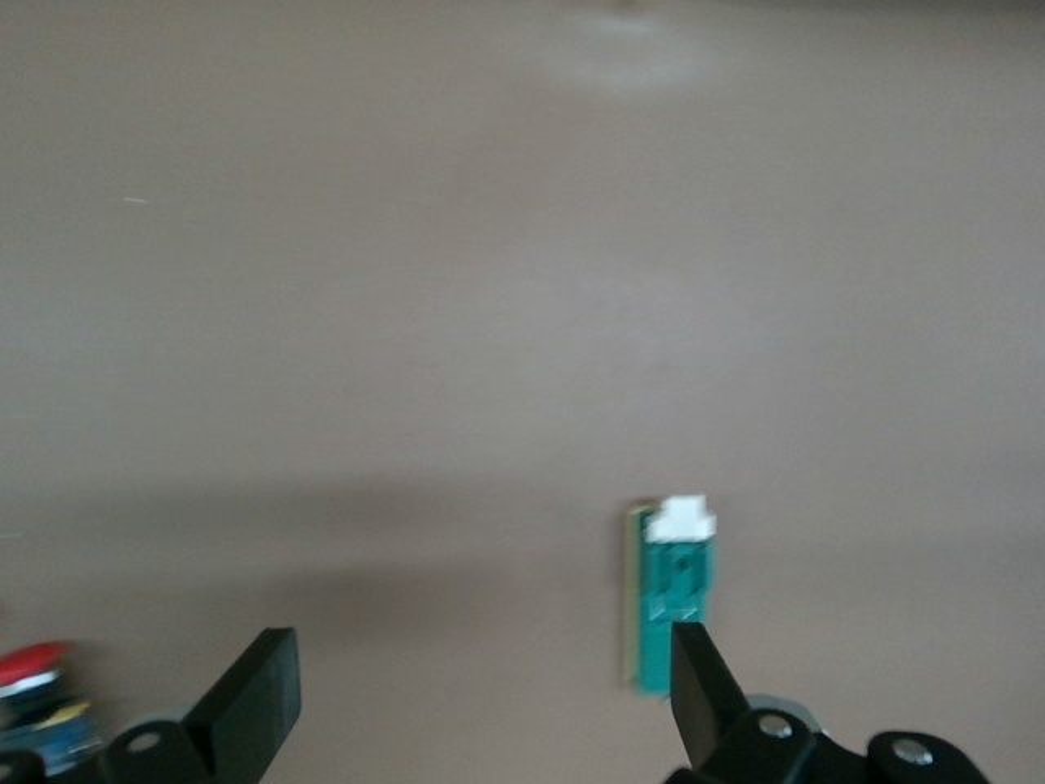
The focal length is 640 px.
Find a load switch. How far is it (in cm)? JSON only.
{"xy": [675, 596], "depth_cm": 40.1}
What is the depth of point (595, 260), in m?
0.43
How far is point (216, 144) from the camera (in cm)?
40.7
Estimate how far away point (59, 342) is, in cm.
39.6
